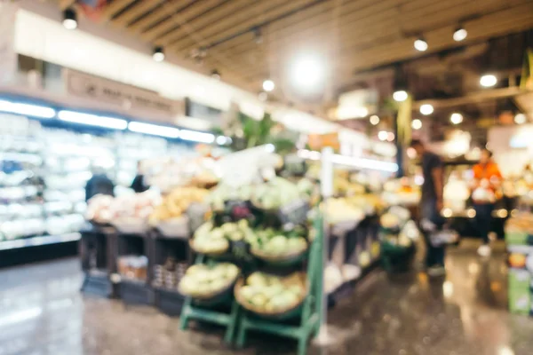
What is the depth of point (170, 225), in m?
3.668
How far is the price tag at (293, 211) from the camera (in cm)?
283.4
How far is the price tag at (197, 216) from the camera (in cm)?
358.2
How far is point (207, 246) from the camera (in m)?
3.125
